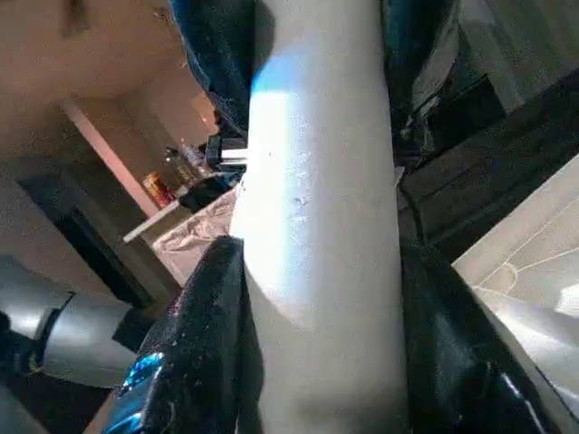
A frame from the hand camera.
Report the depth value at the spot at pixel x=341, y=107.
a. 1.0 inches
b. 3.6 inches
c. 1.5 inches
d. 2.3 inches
b
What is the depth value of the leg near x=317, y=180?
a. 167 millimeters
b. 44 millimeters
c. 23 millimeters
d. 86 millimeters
d
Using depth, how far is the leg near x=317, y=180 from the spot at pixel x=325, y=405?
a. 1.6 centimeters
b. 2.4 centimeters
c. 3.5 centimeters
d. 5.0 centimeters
d
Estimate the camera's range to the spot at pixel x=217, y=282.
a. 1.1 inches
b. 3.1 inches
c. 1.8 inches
b
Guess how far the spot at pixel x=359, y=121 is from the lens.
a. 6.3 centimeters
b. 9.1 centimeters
b
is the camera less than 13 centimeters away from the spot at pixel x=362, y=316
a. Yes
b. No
a
